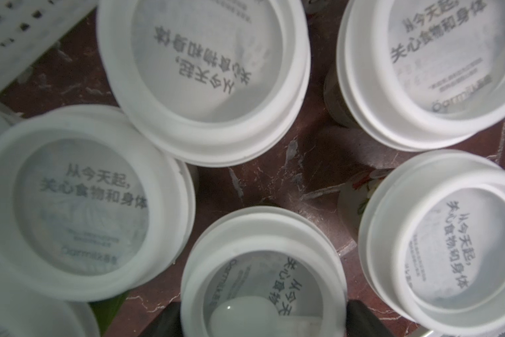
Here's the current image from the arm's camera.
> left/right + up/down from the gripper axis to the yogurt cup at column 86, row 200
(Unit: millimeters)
Left: 71 mm; up: 42 mm.
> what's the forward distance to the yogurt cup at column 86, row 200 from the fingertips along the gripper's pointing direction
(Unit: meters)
0.015 m.
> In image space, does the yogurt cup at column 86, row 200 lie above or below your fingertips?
Above.
